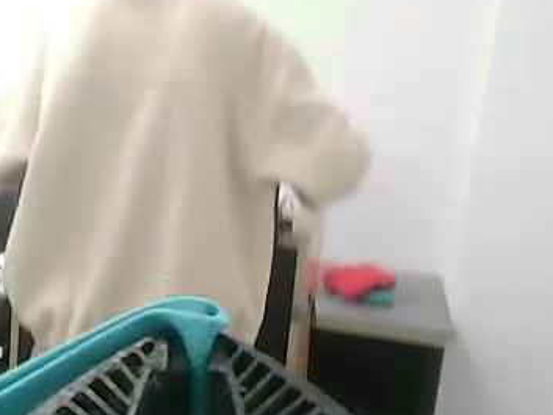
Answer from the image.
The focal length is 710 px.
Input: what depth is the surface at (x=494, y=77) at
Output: I'd estimate 177.2 cm.
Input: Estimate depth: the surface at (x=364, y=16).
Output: I'd say 187.1 cm.
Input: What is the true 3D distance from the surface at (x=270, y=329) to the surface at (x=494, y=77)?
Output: ~88.2 cm
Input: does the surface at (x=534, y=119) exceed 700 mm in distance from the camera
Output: yes
